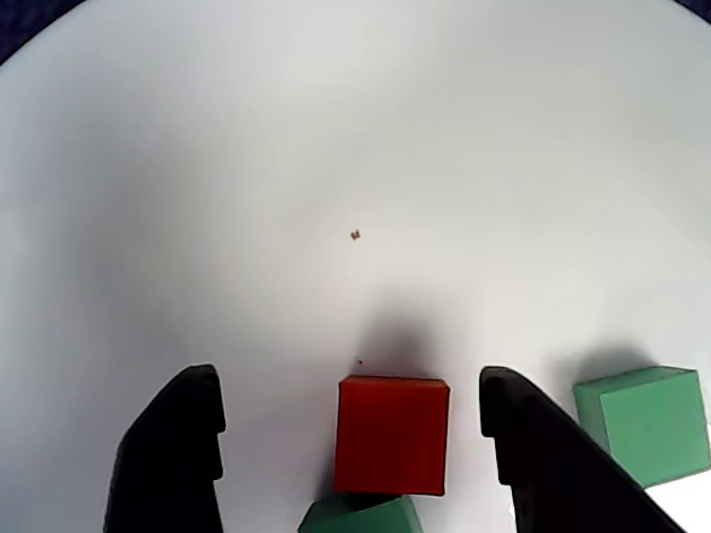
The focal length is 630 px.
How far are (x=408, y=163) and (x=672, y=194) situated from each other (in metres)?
0.067

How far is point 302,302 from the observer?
5.59 inches

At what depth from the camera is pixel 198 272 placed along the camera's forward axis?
145 mm

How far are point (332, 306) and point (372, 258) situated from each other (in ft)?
0.047

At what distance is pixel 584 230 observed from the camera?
5.47 inches

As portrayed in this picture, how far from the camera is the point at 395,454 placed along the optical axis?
0.403 ft

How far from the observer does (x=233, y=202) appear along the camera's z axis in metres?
0.146

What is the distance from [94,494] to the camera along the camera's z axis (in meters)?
0.140

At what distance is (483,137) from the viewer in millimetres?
142

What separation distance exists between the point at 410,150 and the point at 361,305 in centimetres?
3.8

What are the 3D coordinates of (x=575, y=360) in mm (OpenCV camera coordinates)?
(50, 22, 135)

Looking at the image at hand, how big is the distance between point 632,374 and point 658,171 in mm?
51

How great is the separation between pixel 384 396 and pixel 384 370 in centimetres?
1.4

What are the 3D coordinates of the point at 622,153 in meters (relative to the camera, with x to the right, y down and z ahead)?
(0.065, -0.028, 0.139)

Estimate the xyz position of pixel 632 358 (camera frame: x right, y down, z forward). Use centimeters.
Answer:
(6.5, 2.2, 13.3)

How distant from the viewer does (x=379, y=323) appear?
0.140 meters

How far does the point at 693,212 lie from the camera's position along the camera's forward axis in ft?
0.449

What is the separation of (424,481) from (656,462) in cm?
5.0
